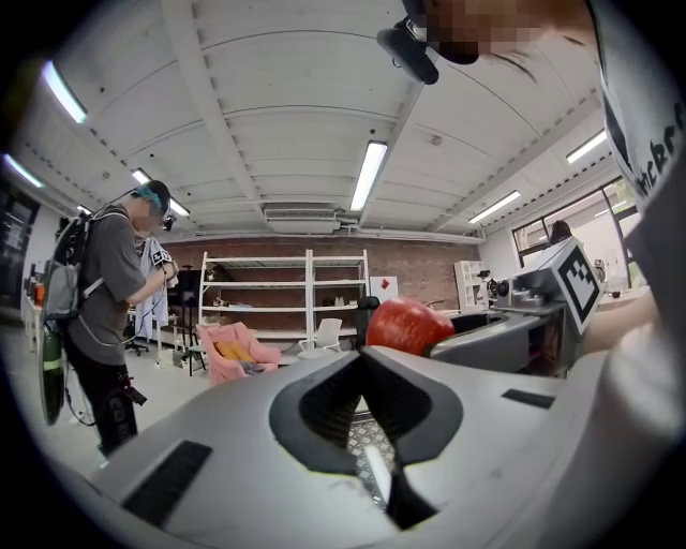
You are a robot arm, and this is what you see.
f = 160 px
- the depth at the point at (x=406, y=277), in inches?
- The point at (x=406, y=277) sits about 135.6 in away.
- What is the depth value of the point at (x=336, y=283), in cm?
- Estimated at 259.3 cm.
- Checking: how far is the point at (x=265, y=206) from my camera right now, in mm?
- 2475 mm from the camera.
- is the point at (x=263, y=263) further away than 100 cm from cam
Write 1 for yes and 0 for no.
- 1
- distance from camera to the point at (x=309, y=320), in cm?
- Its depth is about 235.7 cm.
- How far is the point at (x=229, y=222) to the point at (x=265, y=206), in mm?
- I'd say 1105 mm.
